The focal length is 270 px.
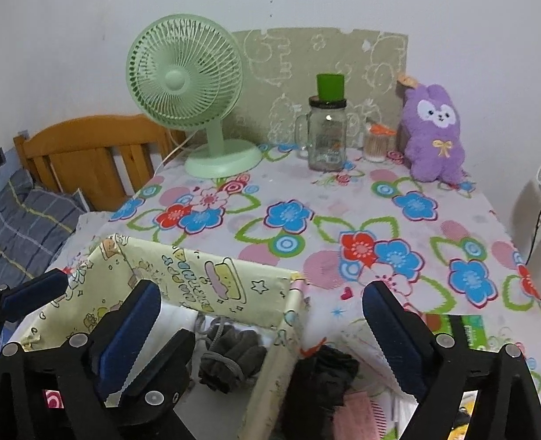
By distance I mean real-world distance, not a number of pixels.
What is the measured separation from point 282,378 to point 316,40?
60.8 centimetres

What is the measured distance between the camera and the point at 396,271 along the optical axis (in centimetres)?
31.1

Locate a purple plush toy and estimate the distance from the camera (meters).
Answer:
(435, 132), 0.444 meters

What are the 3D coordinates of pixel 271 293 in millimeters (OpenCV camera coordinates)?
(1, 59, 211)

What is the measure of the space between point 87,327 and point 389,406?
0.29 metres

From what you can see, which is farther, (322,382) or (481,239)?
(481,239)

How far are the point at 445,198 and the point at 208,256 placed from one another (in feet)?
1.44

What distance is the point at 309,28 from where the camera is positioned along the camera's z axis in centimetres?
48.2

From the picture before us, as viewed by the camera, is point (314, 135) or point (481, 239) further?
point (314, 135)

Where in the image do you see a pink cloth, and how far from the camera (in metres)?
(358, 432), 0.169 metres

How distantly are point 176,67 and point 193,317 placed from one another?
0.37 metres

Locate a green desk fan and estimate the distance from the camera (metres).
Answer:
(188, 88), 0.391 metres

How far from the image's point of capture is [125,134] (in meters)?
0.69

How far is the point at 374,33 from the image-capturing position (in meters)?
0.46

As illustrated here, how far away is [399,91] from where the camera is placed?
1.706 feet

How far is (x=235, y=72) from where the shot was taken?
15.62 inches

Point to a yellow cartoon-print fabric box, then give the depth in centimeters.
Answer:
(193, 273), 23.0 centimeters

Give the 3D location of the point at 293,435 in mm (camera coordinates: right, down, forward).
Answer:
(20, 168, 162)

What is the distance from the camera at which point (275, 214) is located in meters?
0.43

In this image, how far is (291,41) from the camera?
50.8cm

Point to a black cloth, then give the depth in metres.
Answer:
[318, 392], 0.180 metres

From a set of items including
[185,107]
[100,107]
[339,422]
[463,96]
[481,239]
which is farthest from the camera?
[100,107]
